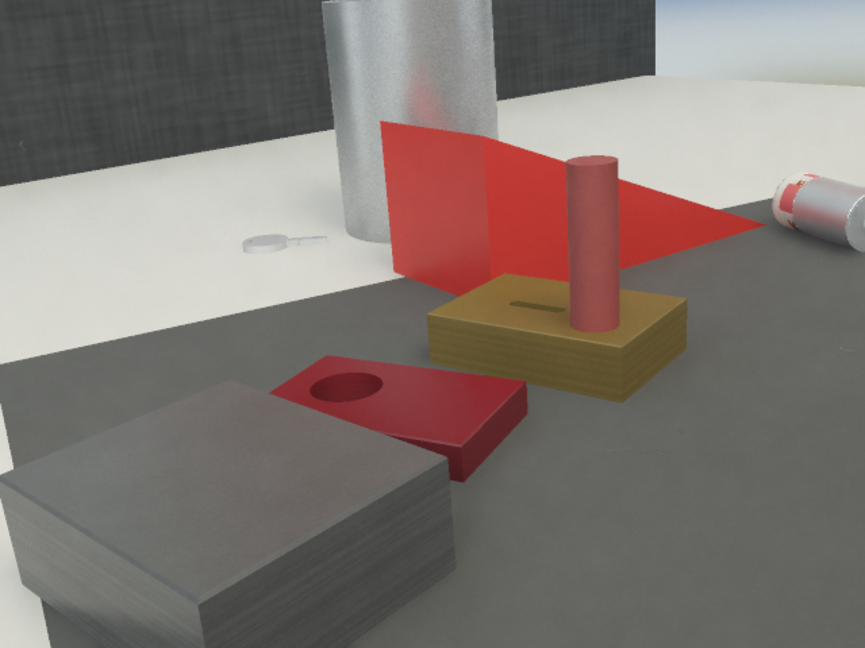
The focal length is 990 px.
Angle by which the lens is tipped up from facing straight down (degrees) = 70
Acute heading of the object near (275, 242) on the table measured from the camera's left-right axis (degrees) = 1
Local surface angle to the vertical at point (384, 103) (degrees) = 0
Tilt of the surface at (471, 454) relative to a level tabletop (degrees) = 90
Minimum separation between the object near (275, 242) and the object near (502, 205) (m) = 0.069
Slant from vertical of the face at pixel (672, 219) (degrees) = 0
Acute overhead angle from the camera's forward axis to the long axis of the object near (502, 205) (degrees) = 57
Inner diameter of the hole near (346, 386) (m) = 0.022
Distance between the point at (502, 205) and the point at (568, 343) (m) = 0.091
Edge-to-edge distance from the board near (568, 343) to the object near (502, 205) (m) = 0.013
